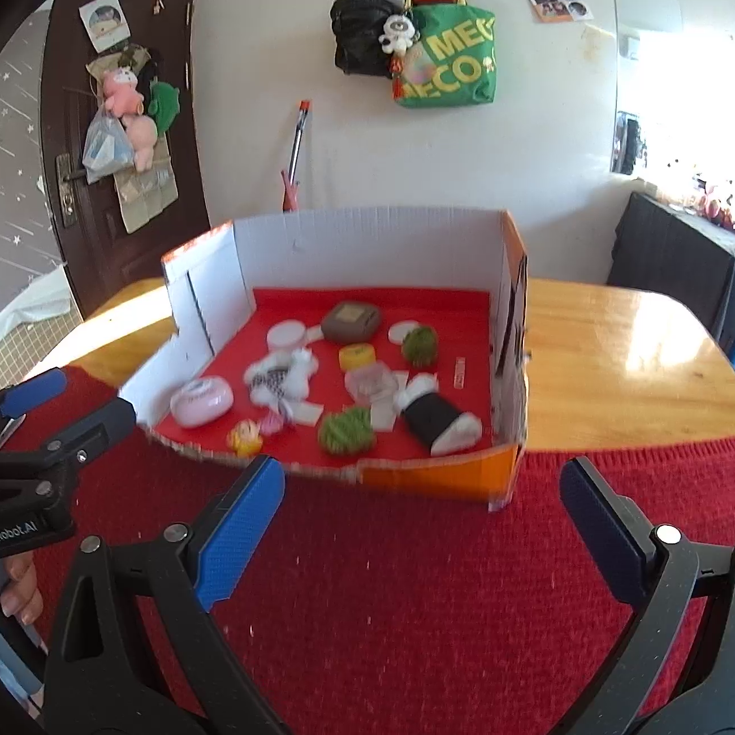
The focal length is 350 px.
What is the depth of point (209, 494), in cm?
17.5
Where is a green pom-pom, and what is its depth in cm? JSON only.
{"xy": [345, 432], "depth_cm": 19.1}
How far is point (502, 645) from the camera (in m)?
0.118
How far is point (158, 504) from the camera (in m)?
0.163
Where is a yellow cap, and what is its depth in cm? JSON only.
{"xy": [354, 355], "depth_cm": 26.8}
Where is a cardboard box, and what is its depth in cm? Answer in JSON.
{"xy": [386, 246], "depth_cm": 30.5}
